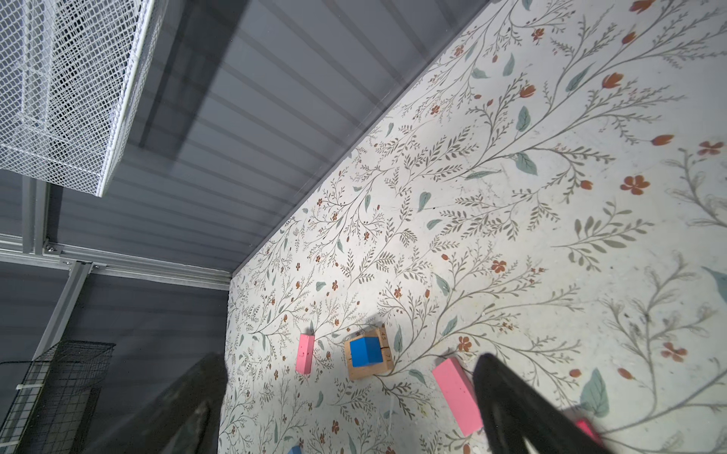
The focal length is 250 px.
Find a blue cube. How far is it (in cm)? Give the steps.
Pixel: (364, 347)
Endpoints: (351, 354), (380, 348)
Size in pixels = sqrt((380 - 351)^2 + (354 - 348)^2) = 30 px
Real size: about 4.0 cm
Distance from the camera = focal length * real size / size in pixels = 250 * 4.0 / 30 = 33.3 cm
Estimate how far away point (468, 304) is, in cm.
29.6
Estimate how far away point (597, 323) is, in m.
0.216
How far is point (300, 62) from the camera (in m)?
0.429
